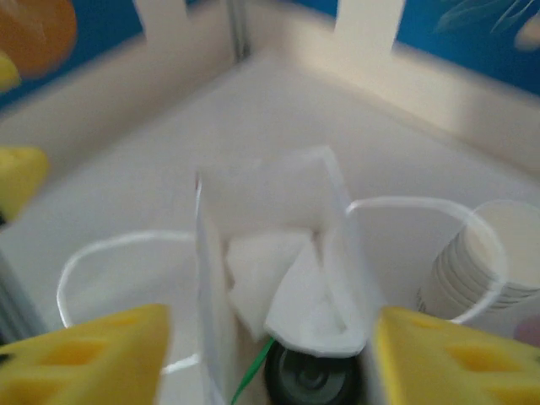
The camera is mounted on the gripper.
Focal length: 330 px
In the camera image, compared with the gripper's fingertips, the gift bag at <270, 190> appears higher.
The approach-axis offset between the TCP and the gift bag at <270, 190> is 205 mm.
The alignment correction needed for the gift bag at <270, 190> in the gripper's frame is 2 mm to the left and 53 mm down.
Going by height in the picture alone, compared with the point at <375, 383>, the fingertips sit higher.
